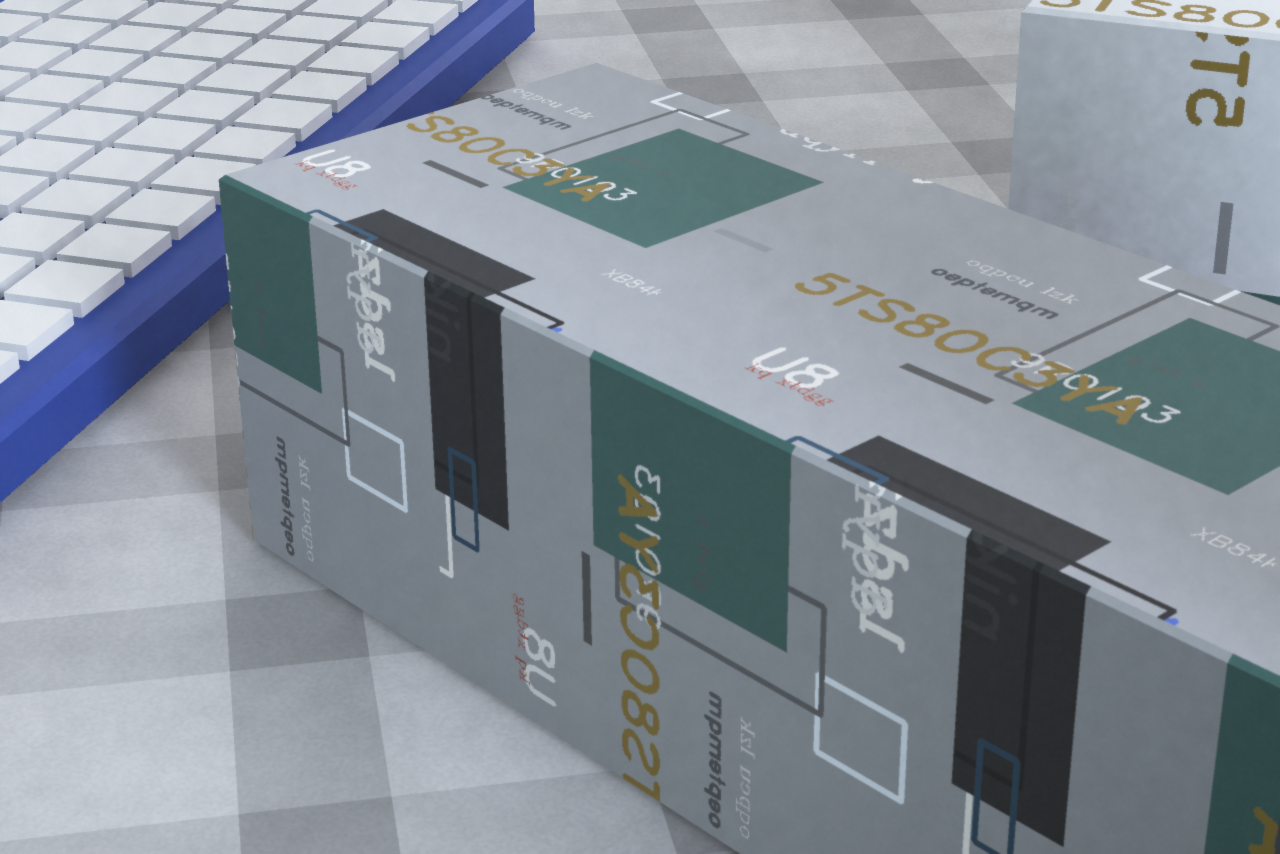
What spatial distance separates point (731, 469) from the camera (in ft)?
0.969

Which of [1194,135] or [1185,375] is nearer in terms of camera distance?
[1185,375]

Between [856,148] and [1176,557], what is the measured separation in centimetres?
30.3

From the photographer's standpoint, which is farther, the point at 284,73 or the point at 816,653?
the point at 284,73

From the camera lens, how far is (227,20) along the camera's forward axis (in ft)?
1.931

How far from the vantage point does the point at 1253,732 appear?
0.804 ft

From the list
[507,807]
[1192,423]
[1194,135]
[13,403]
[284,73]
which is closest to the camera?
[1192,423]

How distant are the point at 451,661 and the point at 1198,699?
0.141 m

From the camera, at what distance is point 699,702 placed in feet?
1.037

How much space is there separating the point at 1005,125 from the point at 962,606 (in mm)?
313

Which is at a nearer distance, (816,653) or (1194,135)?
(816,653)

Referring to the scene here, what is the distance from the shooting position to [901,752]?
0.288 m

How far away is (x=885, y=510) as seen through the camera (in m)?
0.276

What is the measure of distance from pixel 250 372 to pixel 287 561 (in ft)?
0.107

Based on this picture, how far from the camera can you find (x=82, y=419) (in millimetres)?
428

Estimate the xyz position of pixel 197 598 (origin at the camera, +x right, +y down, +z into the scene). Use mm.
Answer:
(-70, 27, 381)

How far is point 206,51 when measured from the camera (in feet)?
1.862

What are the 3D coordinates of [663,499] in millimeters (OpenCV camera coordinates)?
(3, 9, 308)

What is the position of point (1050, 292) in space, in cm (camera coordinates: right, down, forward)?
(5.5, -1.8, 32.4)

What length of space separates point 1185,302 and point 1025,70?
67 mm

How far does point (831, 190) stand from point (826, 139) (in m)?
0.205

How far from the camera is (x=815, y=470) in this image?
0.930 feet

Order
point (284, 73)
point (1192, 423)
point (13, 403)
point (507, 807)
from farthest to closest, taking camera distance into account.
1. point (284, 73)
2. point (13, 403)
3. point (507, 807)
4. point (1192, 423)
